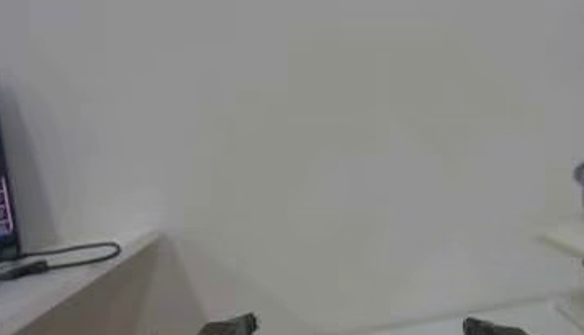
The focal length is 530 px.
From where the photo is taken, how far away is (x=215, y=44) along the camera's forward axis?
2.361 ft

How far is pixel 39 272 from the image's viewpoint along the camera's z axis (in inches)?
22.75

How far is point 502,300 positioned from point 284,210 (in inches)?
12.73

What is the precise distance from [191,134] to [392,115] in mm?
270

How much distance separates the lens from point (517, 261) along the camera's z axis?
693mm

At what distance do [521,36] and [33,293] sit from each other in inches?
24.67

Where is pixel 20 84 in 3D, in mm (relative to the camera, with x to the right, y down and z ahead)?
(-364, -110, 758)

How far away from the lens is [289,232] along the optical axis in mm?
724

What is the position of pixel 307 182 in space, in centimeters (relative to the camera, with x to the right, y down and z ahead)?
(2.2, 2.1, 71.7)

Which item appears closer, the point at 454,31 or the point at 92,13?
the point at 454,31

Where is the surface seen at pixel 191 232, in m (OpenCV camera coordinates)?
(-0.136, 0.090, 0.740)

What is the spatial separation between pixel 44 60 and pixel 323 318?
513 mm

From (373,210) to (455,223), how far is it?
0.112 metres

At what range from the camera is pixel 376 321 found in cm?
71.7

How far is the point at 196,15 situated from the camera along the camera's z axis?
0.720m

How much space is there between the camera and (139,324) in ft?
2.481

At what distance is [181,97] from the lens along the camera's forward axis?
28.73 inches

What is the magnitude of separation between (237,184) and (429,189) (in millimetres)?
258

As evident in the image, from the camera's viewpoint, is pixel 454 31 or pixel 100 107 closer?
pixel 454 31

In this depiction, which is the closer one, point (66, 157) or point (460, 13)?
point (460, 13)

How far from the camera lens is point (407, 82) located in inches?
27.29
